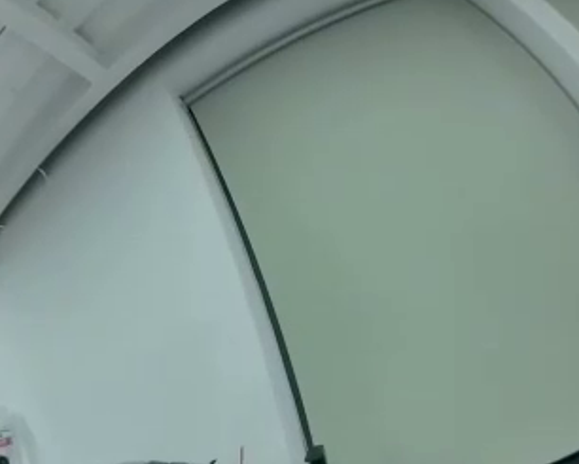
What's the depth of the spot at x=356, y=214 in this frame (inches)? 42.5 inches.
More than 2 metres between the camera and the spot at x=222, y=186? No.
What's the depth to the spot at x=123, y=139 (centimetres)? 128.1 centimetres.
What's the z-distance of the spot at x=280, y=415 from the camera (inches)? 29.8 inches.
